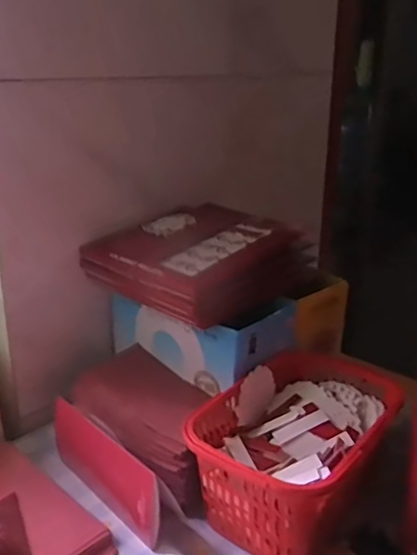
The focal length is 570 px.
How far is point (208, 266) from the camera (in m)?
0.682
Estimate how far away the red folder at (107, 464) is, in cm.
57.5
